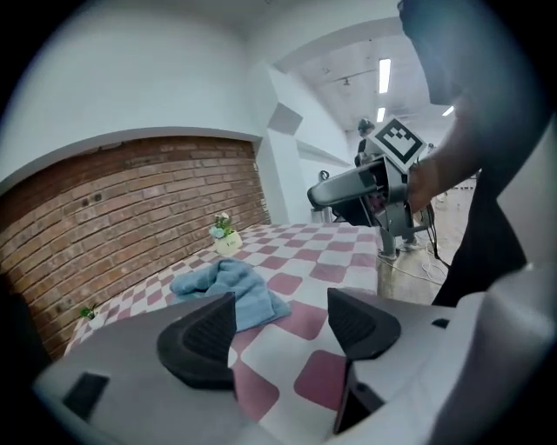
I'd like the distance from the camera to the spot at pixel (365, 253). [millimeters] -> 329 mm.
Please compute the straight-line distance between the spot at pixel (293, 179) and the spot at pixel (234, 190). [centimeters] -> 54.2 cm.
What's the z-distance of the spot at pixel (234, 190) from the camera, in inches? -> 35.5 in.
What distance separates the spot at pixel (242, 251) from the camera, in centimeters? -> 54.9 cm.
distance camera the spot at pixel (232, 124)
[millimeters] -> 715 mm.
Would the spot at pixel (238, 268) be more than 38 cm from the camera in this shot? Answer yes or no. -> No.
